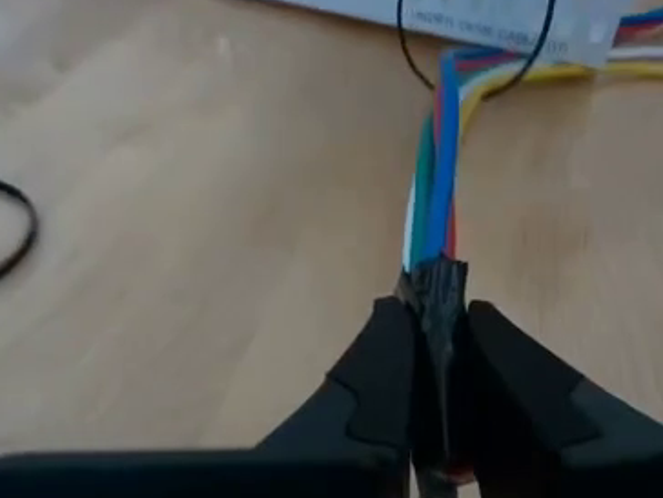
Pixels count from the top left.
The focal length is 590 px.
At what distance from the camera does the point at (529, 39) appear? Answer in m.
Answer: 0.263
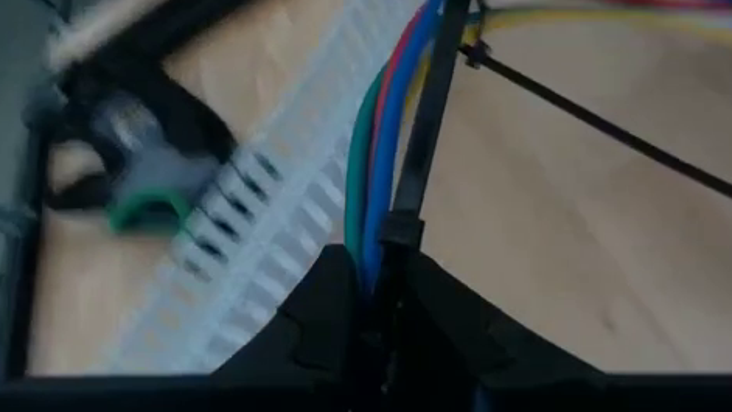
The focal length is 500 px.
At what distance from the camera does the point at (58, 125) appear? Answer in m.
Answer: 0.401
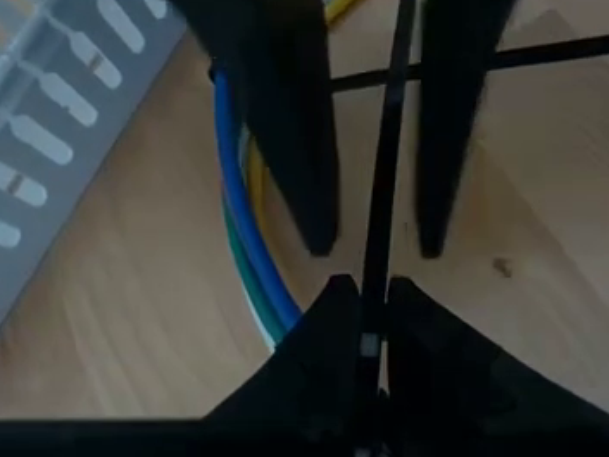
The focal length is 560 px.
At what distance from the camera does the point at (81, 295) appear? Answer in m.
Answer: 0.171
